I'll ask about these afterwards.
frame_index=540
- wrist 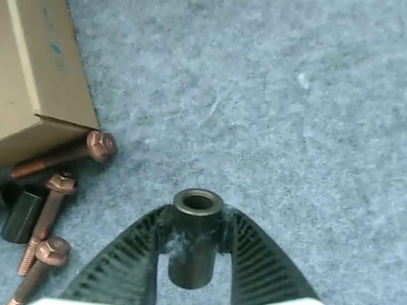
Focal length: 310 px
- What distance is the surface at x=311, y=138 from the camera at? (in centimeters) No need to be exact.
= 17
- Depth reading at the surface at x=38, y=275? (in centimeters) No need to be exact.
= 20
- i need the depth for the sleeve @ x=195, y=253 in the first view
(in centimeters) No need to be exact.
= 11
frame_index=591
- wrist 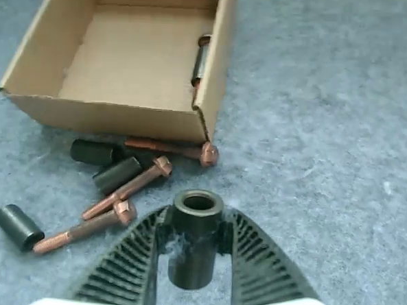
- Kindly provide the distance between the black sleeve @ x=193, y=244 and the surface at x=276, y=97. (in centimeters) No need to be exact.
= 18
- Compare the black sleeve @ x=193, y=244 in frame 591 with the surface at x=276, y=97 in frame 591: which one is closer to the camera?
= black sleeve @ x=193, y=244 in frame 591
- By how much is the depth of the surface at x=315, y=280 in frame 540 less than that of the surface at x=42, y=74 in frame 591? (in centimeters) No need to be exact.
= 9
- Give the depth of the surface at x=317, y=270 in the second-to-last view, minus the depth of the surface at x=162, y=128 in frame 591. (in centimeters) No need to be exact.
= -6
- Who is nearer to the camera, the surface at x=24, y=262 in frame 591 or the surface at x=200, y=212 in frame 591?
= surface at x=200, y=212 in frame 591
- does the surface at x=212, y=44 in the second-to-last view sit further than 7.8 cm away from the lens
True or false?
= True.
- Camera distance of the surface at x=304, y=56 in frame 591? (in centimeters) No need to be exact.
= 27
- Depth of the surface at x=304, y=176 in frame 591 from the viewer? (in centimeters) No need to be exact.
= 22
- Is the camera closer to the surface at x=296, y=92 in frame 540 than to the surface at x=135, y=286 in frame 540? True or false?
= False.
